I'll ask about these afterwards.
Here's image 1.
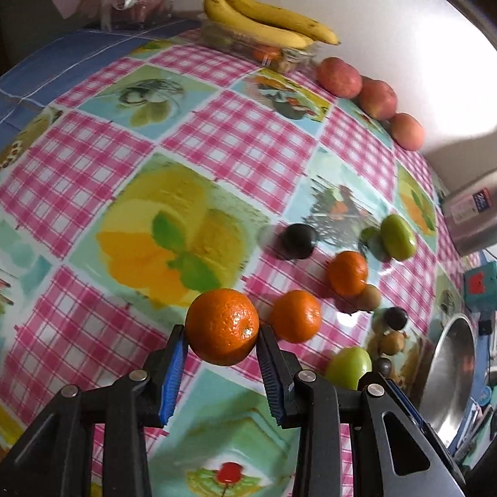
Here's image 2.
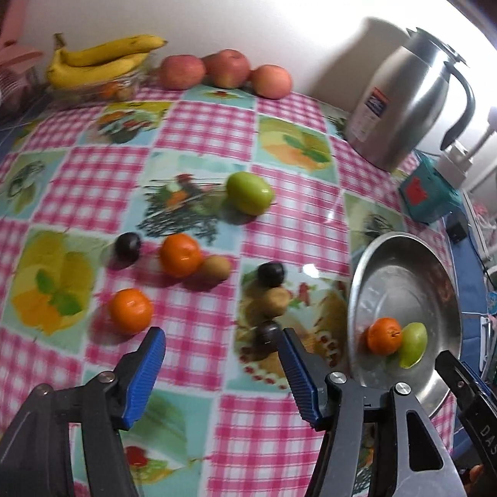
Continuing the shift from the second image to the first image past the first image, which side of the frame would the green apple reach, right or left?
right

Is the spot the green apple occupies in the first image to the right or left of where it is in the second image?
right

